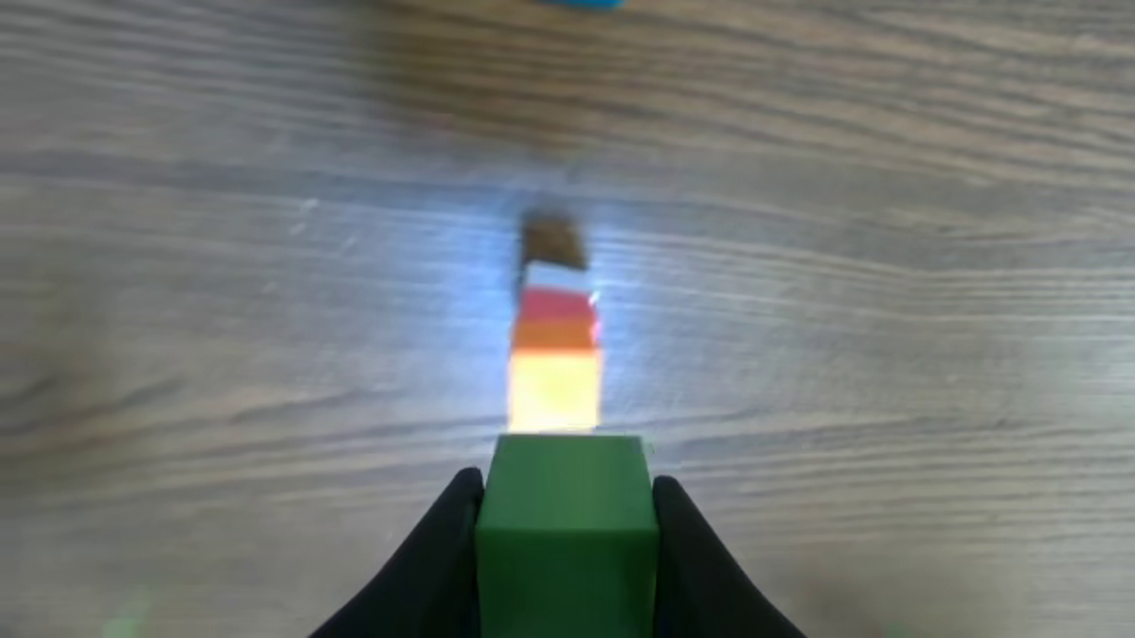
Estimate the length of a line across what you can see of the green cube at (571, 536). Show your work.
True span ≈ 2.4 cm
Opposite edges: (476, 536), (657, 536)
Apparent span = 657 - 476 = 181 px
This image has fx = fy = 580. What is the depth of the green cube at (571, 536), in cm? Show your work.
Depth = focal length × true span / apparent span = 580 × 2.4 / 181 = 7.7 cm
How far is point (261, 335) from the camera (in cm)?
23.7
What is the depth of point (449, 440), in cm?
26.2
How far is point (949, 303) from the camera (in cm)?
25.2
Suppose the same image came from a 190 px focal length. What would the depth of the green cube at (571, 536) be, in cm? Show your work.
Depth = focal length × true span / apparent span = 190 × 2.4 / 181 = 2.5 cm
